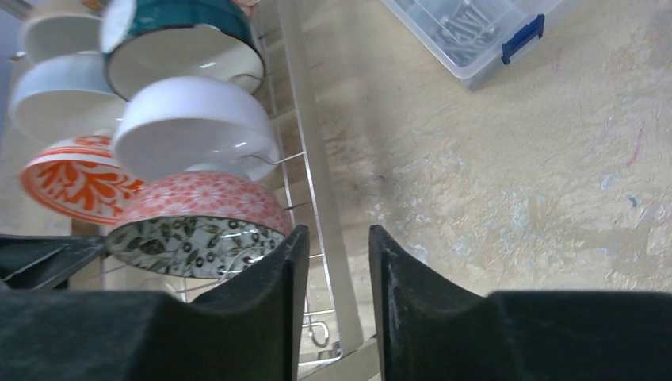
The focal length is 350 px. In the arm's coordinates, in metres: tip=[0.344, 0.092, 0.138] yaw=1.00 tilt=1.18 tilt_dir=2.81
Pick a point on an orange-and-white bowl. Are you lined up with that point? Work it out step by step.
Orange-and-white bowl: pixel (73, 178)
Going straight down, the gripper lands at: (422, 248)
Offset right in the picture ≈ -0.247 m
Offset up in the picture ≈ 0.055 m
Picture right, in the arm's axes = (cos(yaw), sin(yaw)) = (cos(1.00), sin(1.00)) = (0.540, 0.841)
Picture up, in the arm's axes = (-sin(yaw), cos(yaw)) = (-0.841, 0.540)
Move = offset right × picture right + offset up × picture up = -0.247 × (0.540, 0.841) + 0.055 × (-0.841, 0.540) = (-0.180, -0.178) m
Goal = tip + move = (0.344, 0.092) + (-0.180, -0.178) = (0.164, -0.086) m
Length of the move = √((-0.180)² + (-0.178)²) = 0.253 m
Lined up (within 0.02 m)? 0.253 ≥ 0.02, so no
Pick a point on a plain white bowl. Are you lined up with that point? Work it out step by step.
Plain white bowl: pixel (59, 32)
Going straight down, the gripper lands at: (422, 248)
Offset right in the picture ≈ -0.249 m
Offset up in the picture ≈ 0.175 m
Picture right, in the arm's axes = (cos(yaw), sin(yaw)) = (cos(1.00), sin(1.00)) = (0.540, 0.841)
Picture up, in the arm's axes = (-sin(yaw), cos(yaw)) = (-0.841, 0.540)
Move = offset right × picture right + offset up × picture up = -0.249 × (0.540, 0.841) + 0.175 × (-0.841, 0.540) = (-0.282, -0.115) m
Goal = tip + move = (0.344, 0.092) + (-0.282, -0.115) = (0.062, -0.023) m
Length of the move = √((-0.282)² + (-0.115)²) = 0.305 m
Lined up (within 0.02 m)? 0.305 ≥ 0.02, so no
